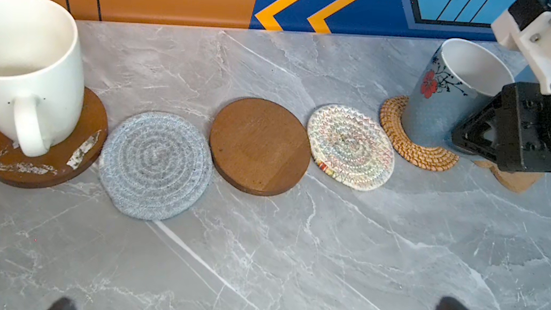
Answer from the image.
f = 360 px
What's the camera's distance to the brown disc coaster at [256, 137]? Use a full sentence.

From the viewpoint of this photo, the brown disc coaster at [256, 137] is 38 cm away.

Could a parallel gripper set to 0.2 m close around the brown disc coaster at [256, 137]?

Yes

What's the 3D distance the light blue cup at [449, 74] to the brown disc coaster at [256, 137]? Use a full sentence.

The 3D distance between the light blue cup at [449, 74] and the brown disc coaster at [256, 137] comes to 20 cm.

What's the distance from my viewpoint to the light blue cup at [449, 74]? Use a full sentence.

The range from the camera to the light blue cup at [449, 74] is 36 cm.

